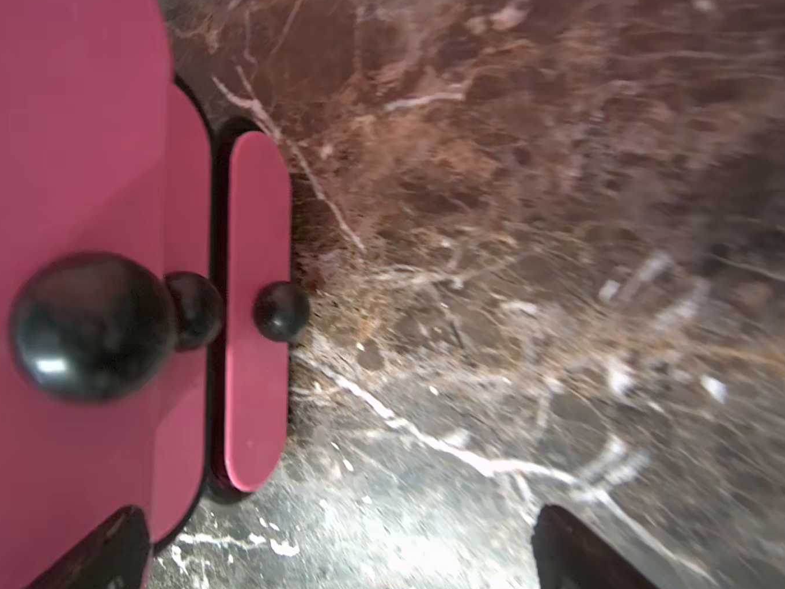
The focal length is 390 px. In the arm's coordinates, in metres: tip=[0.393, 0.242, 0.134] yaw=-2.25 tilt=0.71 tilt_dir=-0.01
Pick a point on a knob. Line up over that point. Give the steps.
Knob: at (94, 318)
Going straight down, the gripper lands at: (447, 425)
Error right in the picture ~ -0.036 m
Error up in the picture ~ 0.046 m
Picture right, in the arm's axes = (cos(yaw), sin(yaw)) = (cos(-2.25), sin(-2.25)) = (-0.628, -0.778)
Picture up, in the arm's axes = (-sin(yaw), cos(yaw)) = (0.778, -0.628)
Move = error right * picture right + error up * picture up = -0.036 * (-0.628, -0.778) + 0.046 * (0.778, -0.628) = (0.058, -0.001) m
Target = tip + move = (0.393, 0.242) + (0.058, -0.001) = (0.451, 0.241) m
Length of the move = sqrt(0.058**2 + (-0.001)**2) = 0.058 m
Lined up already (within 0.02 m)? 0.058 >= 0.02, so no
